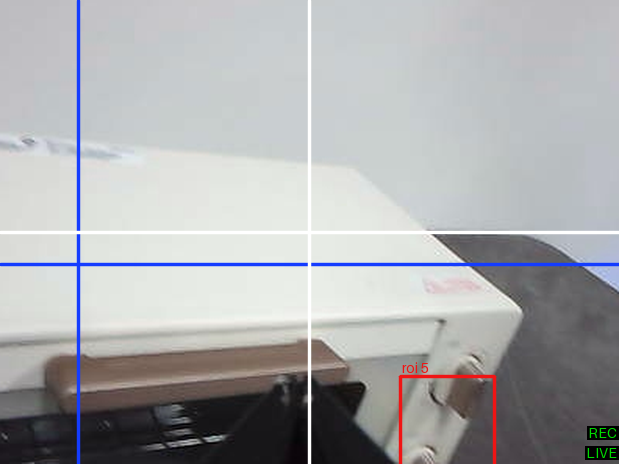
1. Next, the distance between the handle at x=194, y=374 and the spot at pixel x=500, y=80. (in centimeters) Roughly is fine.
Approximately 79 centimeters.
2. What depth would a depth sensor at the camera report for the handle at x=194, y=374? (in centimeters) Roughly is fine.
Looks like 29 centimeters.
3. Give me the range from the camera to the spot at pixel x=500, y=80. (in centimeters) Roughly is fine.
Roughly 97 centimeters.
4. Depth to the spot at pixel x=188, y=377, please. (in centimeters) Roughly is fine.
29 centimeters.
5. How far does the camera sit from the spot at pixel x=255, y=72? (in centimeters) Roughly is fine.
That's 80 centimeters.
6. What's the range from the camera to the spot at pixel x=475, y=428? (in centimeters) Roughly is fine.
Depth: 65 centimeters.
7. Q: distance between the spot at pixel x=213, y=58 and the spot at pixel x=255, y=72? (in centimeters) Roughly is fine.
That's roughly 5 centimeters.
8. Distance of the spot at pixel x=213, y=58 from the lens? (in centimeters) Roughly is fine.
77 centimeters or so.
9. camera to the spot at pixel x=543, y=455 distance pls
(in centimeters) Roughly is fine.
The spot at pixel x=543, y=455 sits about 64 centimeters away.
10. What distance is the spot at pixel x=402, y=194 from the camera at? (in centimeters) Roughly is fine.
Around 100 centimeters.
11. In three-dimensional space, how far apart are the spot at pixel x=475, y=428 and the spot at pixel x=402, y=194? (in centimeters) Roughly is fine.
Approximately 42 centimeters.
